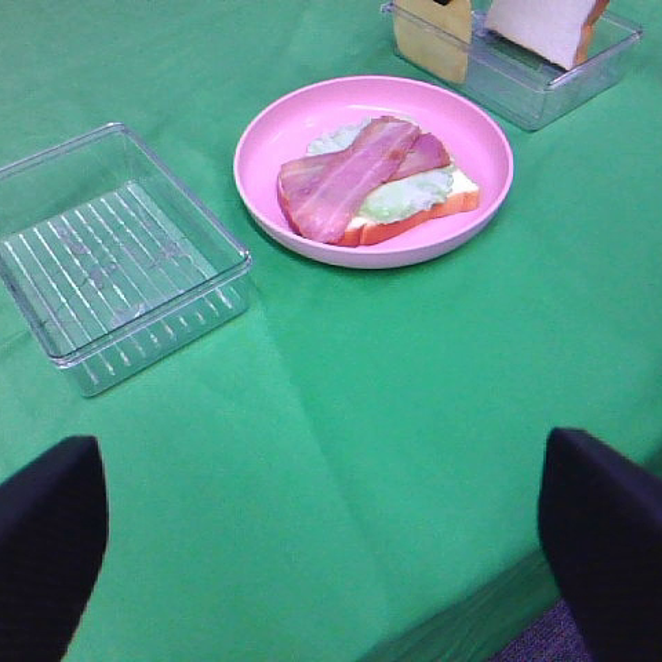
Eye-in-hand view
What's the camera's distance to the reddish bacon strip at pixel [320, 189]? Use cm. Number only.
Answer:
49.9
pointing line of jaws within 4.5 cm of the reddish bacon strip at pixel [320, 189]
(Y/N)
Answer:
Y.
